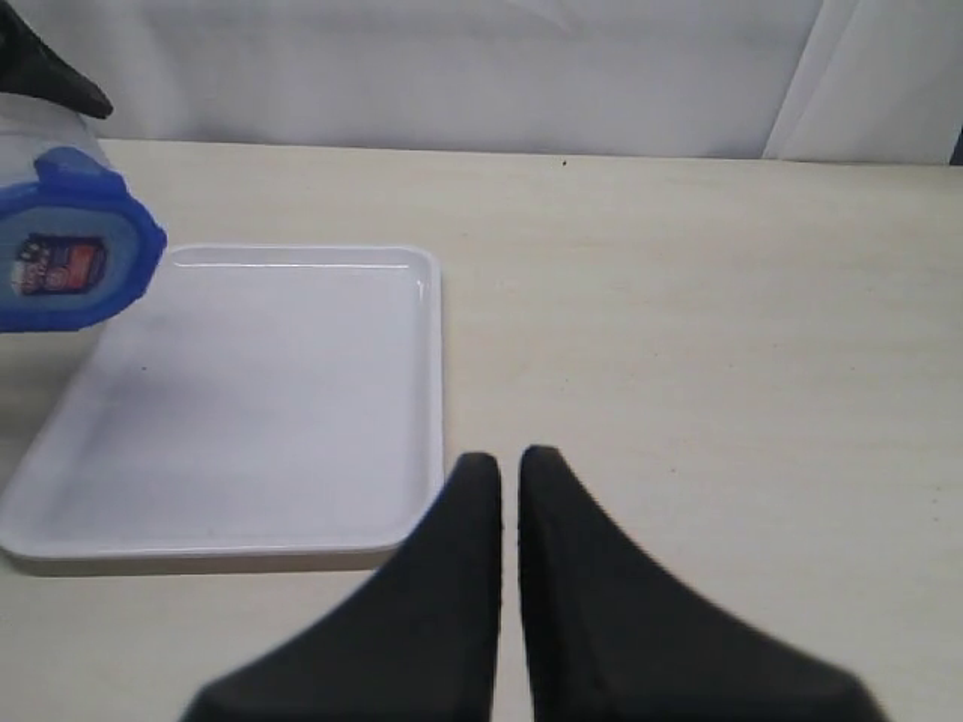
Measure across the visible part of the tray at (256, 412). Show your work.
Physical span ≈ 19.7 cm
Edges: (59, 405), (441, 398)
Span in the image = √((441 − 59)² + (405 − 398)²) = 382 px
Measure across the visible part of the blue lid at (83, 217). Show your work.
Physical span ≈ 7.0 cm
Edges: (83, 154), (83, 327)
Span in the image = 327 − 154 = 173 px
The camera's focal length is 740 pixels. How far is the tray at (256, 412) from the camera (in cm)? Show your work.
Depth = focal length × physical span ÷ span in the image = 740 × 19.7 ÷ 382 = 38.2 cm
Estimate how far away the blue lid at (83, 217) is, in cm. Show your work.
Depth = focal length × physical span ÷ span in the image = 740 × 7.0 ÷ 173 = 29.9 cm
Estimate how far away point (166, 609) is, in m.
0.30
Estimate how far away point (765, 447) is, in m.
0.40
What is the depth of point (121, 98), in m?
0.68
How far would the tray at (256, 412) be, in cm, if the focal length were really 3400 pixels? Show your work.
Depth = focal length × physical span ÷ span in the image = 3400 × 19.7 ÷ 382 = 175.3 cm
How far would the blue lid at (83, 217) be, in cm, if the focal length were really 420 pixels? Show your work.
Depth = focal length × physical span ÷ span in the image = 420 × 7.0 ÷ 173 = 17.0 cm
